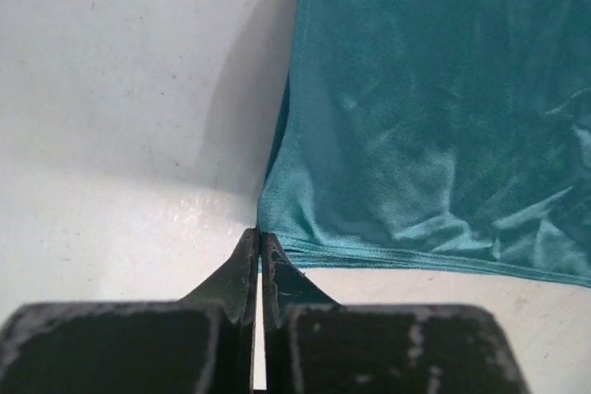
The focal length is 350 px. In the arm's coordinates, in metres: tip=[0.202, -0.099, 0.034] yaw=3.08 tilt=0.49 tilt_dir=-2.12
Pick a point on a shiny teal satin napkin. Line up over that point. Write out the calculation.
Shiny teal satin napkin: at (439, 171)
Going straight down, the gripper lands at: (248, 208)
Error right in the image ≈ 0.103 m
Error up in the image ≈ 0.011 m
Image right, in the arm's axes = (cos(yaw), sin(yaw)) = (cos(3.08), sin(3.08)) = (-0.998, 0.062)
Image up, in the arm's axes = (-sin(yaw), cos(yaw)) = (-0.062, -0.998)
Move = error right × image right + error up × image up = 0.103 × (-0.998, 0.062) + 0.011 × (-0.062, -0.998) = (-0.103, -0.005) m
Target = tip + move = (0.202, -0.099) + (-0.103, -0.005) = (0.099, -0.104) m
Distance to move = √((-0.103)² + (-0.005)²) = 0.103 m
Lined up before moving (within 0.02 m)? 0.103 ≥ 0.02, so no
